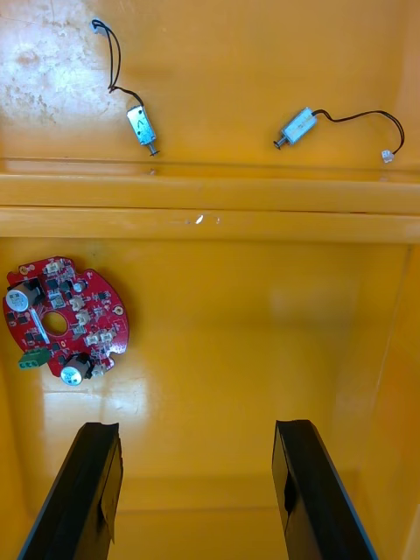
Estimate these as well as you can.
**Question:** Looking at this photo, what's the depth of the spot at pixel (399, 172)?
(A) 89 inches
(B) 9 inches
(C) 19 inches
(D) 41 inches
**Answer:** B

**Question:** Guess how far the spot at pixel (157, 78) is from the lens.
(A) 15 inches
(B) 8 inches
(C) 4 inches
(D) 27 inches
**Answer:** B

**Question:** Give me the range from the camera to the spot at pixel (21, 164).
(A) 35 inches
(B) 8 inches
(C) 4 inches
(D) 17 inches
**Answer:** B

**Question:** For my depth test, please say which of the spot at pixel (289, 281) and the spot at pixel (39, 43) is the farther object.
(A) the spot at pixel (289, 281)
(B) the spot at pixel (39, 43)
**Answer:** A

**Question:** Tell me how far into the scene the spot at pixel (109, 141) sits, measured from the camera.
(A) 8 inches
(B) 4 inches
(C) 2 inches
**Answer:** A

